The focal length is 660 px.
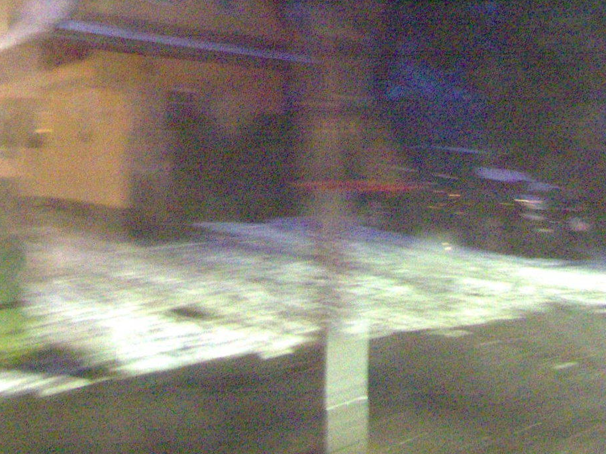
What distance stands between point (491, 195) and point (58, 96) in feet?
38.3

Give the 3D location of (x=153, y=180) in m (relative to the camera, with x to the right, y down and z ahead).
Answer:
(-3.33, -0.99, 14.32)

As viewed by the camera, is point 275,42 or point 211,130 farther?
point 275,42

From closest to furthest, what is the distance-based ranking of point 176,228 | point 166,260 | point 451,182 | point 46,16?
1. point 166,260
2. point 451,182
3. point 176,228
4. point 46,16

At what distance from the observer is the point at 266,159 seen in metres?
13.4

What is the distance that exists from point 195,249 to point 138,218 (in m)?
4.32

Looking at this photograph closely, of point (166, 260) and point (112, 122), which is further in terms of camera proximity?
point (112, 122)

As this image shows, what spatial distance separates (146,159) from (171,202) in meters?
1.84

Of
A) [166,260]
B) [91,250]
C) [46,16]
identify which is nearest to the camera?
[166,260]

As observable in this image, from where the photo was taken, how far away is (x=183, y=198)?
40.6 ft

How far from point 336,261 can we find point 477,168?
3.35m

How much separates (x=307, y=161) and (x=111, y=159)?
174 inches

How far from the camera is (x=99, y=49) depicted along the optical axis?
13.2 m

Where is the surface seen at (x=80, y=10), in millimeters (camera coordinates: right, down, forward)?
(-4555, -4253, 12773)

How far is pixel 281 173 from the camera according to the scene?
13.7 metres

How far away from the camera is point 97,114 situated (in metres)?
15.0

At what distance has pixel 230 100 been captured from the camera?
50.6 ft

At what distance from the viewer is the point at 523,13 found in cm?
1519

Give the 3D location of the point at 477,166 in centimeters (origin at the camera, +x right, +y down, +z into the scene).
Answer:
(285, -97, 1105)

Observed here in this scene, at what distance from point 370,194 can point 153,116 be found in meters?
5.13

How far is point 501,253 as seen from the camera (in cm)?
1024

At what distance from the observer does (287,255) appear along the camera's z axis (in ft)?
30.8

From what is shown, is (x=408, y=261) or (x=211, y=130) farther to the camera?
(x=211, y=130)
